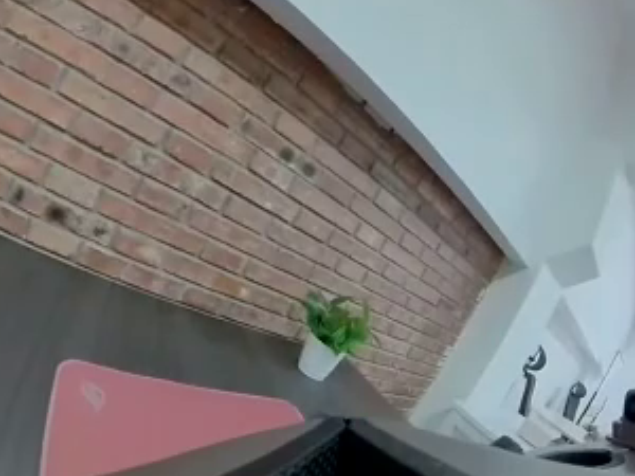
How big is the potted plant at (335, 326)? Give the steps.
True span ≈ 17.3 cm
Opposite edges: (333, 368), (338, 298)
Span in the image = sqrt((338 - 333)^2 + (368 - 298)^2) = 70 px
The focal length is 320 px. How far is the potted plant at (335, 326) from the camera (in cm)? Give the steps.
Depth = focal length * true span / span in the image = 320 * 17.3 / 70 = 79.1 cm
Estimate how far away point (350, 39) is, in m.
0.591
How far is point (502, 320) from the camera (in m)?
1.333
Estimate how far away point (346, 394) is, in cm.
76.8
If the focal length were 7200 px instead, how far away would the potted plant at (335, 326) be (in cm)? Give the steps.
Depth = focal length * true span / span in the image = 7200 * 17.3 / 70 = 1779.4 cm
